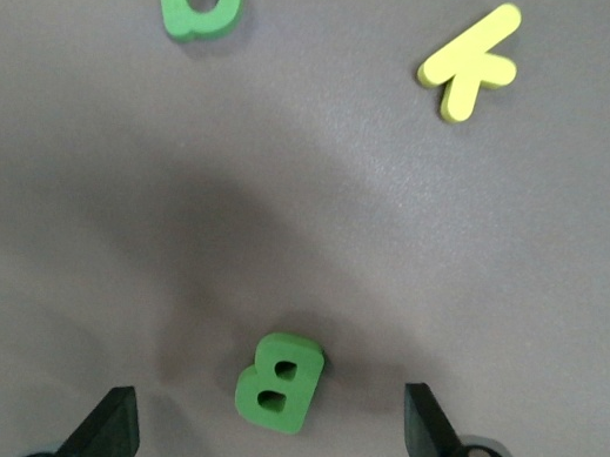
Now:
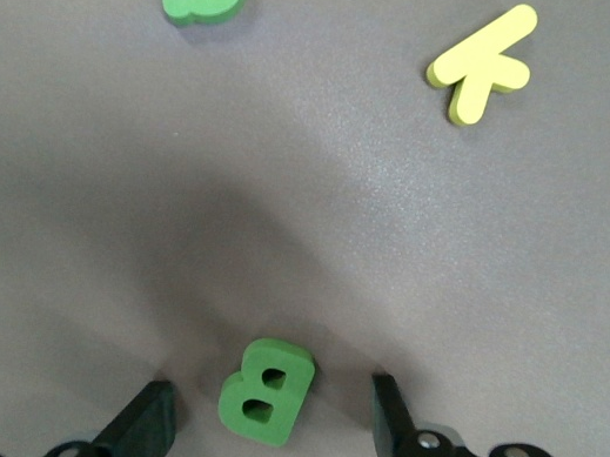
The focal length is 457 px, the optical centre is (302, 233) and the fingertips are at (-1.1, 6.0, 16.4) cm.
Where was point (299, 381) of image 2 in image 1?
[309, 372]
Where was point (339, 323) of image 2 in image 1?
[345, 315]
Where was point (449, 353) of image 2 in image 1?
[452, 339]
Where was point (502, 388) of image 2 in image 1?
[505, 371]
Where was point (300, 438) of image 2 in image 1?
[313, 425]
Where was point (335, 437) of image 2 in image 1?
[346, 423]
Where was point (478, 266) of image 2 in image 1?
[476, 255]
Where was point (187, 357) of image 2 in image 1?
[200, 352]
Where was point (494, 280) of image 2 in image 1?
[492, 268]
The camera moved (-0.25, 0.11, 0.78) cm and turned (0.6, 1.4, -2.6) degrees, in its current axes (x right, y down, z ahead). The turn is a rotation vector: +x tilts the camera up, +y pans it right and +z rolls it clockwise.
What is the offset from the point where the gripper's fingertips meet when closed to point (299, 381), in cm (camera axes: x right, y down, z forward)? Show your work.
Match in image 1: (309, 372)
Lens distortion: small
With the camera's turn undone = (309, 372) rotated by (-0.6, -1.4, 2.6) degrees = (291, 377)
Disparity in x = 291 - 299 = -8 px, too small to triangulate
Estimated depth ~ 13.7 cm
Right of the camera = (x - centre x) * depth / focal length = (299 - 302) * 13.7 / 457 = -0.1 cm
Down from the camera = (y - centre y) * depth / focal length = (381 - 233) * 13.7 / 457 = 4.4 cm
Offset = (right, down, depth) - fingertips = (-0.1, 4.4, 13.7) - (-1.1, 6.0, 16.4) = (1.0, -1.6, -2.7) cm
Between the fingers? maybe
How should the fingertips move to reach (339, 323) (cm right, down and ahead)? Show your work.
Match in image 1: (345, 315)
Lens distortion: small
With the camera's turn undone = (345, 315) rotated by (-0.6, -1.4, 2.6) degrees = (330, 321)
Disparity in x = 330 - 339 = -9 px, too small to triangulate
Estimated depth ~ 14.4 cm
Right of the camera = (x - centre x) * depth / focal length = (339 - 302) * 14.4 / 457 = 1.2 cm
Down from the camera = (y - centre y) * depth / focal length = (323 - 233) * 14.4 / 457 = 2.8 cm
Offset = (right, down, depth) - fingertips = (1.2, 2.8, 14.4) - (-1.1, 6.0, 16.4) = (2.3, -3.2, -2.0) cm
Between the fingers? no
